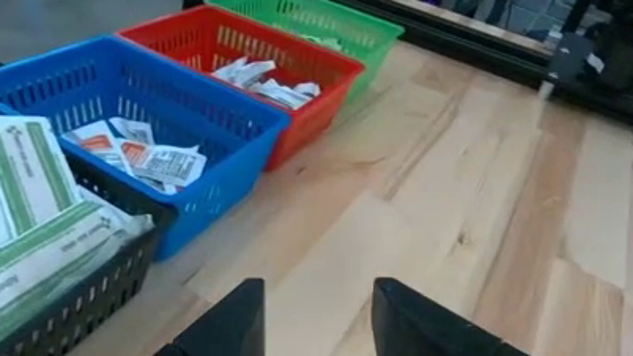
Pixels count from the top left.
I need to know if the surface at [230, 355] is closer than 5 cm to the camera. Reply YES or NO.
NO
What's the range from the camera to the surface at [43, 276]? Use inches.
7.5 in
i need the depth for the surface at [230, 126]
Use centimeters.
32.8 cm
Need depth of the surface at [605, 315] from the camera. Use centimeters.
31.1 cm
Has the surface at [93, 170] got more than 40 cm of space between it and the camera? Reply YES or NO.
NO
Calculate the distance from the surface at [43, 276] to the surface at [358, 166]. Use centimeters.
24.6 cm
